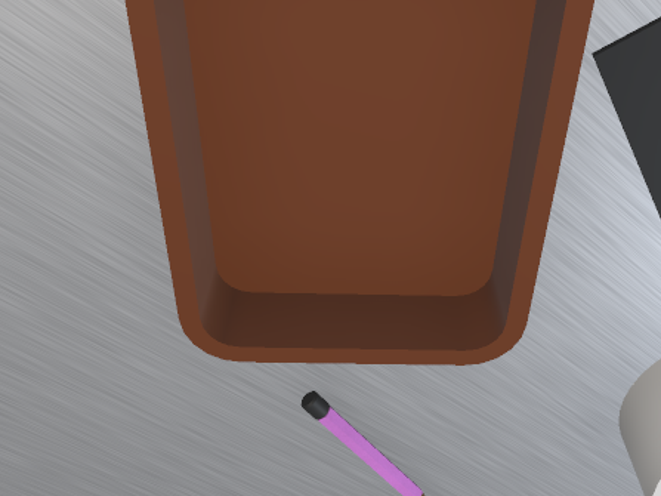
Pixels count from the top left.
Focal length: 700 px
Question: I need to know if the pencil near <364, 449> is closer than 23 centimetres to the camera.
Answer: Nope

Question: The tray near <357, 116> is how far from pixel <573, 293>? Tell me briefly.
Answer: Around 12.4 centimetres.

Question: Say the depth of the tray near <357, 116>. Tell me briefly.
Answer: 24.7 centimetres from the camera.

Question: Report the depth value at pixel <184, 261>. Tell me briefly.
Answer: That's 24.4 centimetres.

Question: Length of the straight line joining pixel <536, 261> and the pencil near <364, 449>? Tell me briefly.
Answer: They're about 14.9 centimetres apart.

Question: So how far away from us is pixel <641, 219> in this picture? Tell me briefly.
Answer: Its depth is about 27.0 centimetres.

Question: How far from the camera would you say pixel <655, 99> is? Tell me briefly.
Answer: Approximately 23.8 centimetres.

